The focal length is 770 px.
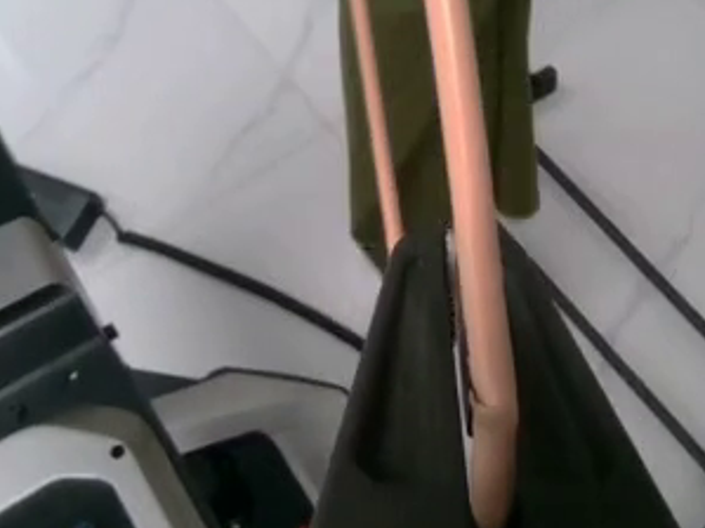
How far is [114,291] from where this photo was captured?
124.1 cm

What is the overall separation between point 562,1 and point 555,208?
443 millimetres

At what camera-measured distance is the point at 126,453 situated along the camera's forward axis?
39.8 centimetres

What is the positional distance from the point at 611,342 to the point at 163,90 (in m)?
0.892

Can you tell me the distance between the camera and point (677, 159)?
4.108ft

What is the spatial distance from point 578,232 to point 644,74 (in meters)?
0.343

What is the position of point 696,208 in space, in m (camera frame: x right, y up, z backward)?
(0.563, 0.090, -1.213)

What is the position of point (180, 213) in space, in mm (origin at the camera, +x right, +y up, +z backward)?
(-284, 84, -1289)

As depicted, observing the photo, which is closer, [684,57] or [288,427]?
[288,427]

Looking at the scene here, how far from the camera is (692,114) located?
1.285 m

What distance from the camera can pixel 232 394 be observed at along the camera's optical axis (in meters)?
0.898

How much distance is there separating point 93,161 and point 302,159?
36.8 cm

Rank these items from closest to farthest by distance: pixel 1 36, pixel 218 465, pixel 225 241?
1. pixel 218 465
2. pixel 225 241
3. pixel 1 36

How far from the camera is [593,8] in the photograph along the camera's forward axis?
1392 millimetres

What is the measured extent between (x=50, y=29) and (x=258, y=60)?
1.373ft

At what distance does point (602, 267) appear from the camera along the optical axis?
1.186 metres

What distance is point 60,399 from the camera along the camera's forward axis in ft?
1.404

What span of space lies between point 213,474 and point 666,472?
63.0cm

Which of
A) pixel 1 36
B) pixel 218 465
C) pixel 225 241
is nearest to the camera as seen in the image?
pixel 218 465

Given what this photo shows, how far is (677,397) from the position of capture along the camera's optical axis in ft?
3.593

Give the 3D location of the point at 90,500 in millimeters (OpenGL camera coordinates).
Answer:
(-134, -122, -396)

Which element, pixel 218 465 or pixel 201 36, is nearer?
pixel 218 465
